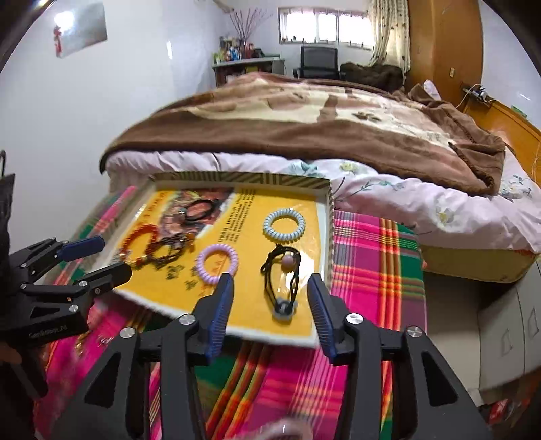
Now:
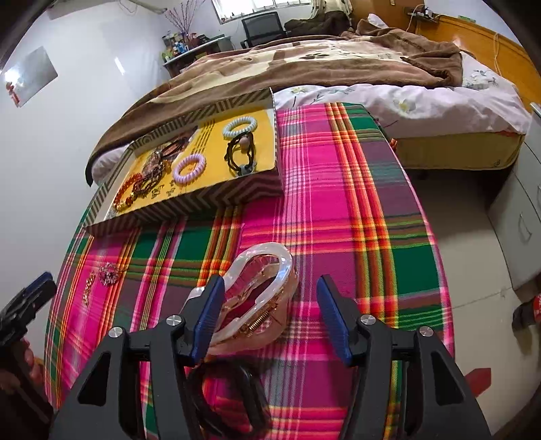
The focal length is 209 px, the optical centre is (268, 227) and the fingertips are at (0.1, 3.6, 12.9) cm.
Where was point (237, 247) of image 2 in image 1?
[259, 393]
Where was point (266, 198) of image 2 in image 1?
[298, 348]
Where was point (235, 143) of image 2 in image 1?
[277, 254]
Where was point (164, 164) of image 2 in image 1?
[187, 238]
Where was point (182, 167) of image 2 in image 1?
[209, 254]
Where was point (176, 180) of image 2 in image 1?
[199, 274]
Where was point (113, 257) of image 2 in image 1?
[115, 324]
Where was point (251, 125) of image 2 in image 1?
[298, 229]
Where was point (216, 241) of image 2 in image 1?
[239, 377]
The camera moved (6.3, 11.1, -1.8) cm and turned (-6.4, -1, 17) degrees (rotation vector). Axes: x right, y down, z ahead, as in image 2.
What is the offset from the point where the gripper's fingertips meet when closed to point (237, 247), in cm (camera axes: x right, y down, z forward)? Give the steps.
Same point in image 1: (259, 393)
Lens distortion: too large to triangulate
Depth: about 17.8 cm
Right of the camera = (x - centre x) * depth / focal length = (237 - 268) * 17.8 / 209 = -2.6 cm
Down from the camera = (y - centre y) * depth / focal length = (247 - 227) * 17.8 / 209 = 1.7 cm
Offset = (right, down, depth) - fingertips = (-2.6, 1.7, 17.8) - (0.1, 3.6, 12.9) = (-2.7, -1.9, 4.9) cm
Between the fingers? no
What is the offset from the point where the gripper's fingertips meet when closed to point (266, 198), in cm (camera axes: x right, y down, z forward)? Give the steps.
Same point in image 1: (298, 348)
Lens distortion: too large to triangulate
Depth: about 20.0 cm
Right of the camera = (x - centre x) * depth / focal length = (266 - 268) * 20.0 / 209 = -0.2 cm
Down from the camera = (y - centre y) * depth / focal length = (198 - 227) * 20.0 / 209 = -2.8 cm
Offset = (right, down, depth) - fingertips = (-0.2, -2.8, 20.0) - (0.1, 3.6, 12.9) = (-0.3, -6.4, 7.1) cm
Between the fingers? no
